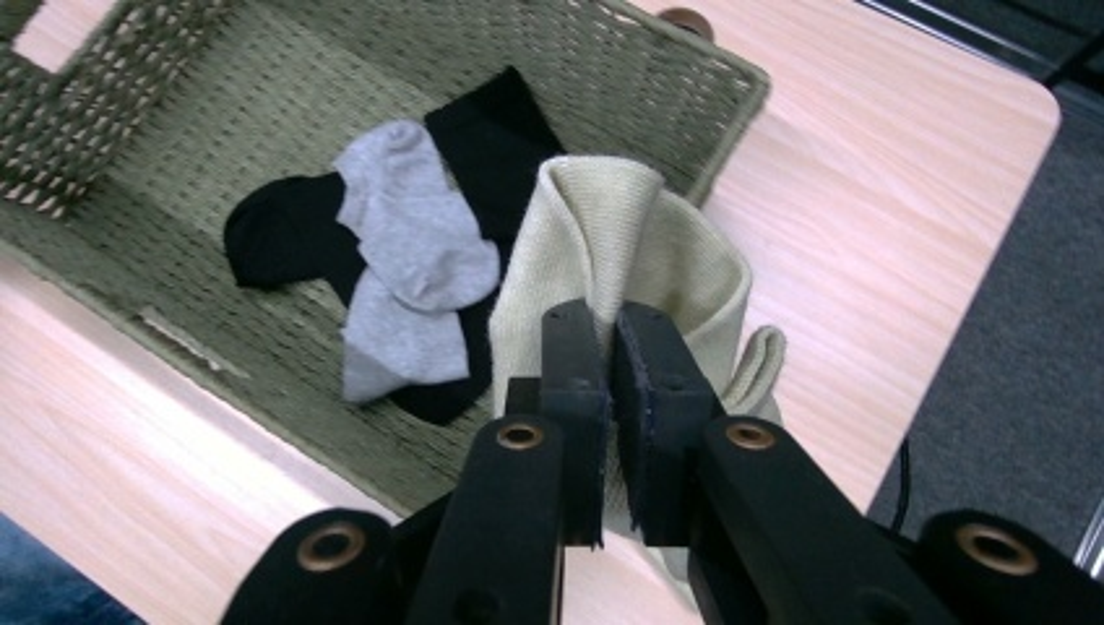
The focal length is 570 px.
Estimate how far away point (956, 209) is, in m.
0.365
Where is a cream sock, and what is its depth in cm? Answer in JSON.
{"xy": [626, 248], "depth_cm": 11.7}
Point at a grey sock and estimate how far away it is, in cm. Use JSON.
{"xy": [404, 235], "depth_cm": 35.6}
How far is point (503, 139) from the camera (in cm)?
38.2
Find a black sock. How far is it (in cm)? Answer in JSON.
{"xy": [488, 134], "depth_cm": 38.3}
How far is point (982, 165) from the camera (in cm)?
36.8
